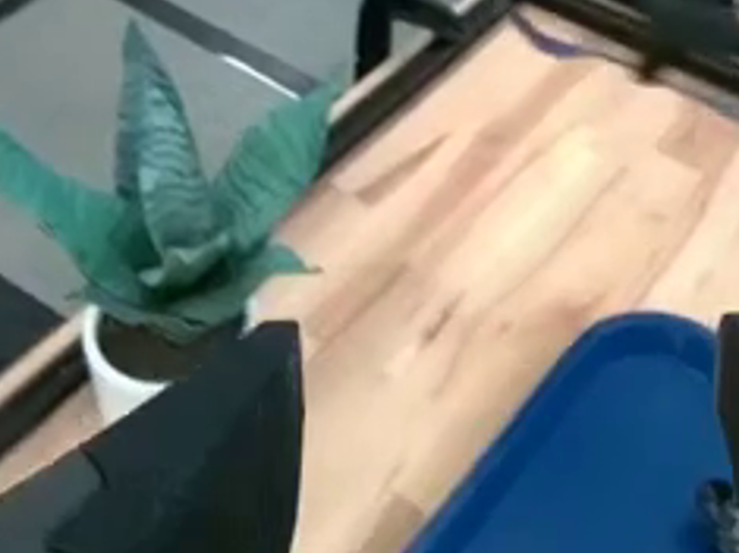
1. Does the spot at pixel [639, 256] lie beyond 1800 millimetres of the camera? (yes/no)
No.
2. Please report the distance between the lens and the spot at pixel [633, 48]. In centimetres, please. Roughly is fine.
Its depth is about 89 centimetres.
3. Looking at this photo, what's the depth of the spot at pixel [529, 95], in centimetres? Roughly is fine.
84 centimetres from the camera.
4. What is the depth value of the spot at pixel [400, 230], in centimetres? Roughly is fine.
The spot at pixel [400, 230] sits about 74 centimetres away.
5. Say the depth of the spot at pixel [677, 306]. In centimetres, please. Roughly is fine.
The depth is 71 centimetres.
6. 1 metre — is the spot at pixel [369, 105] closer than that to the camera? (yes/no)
Yes.
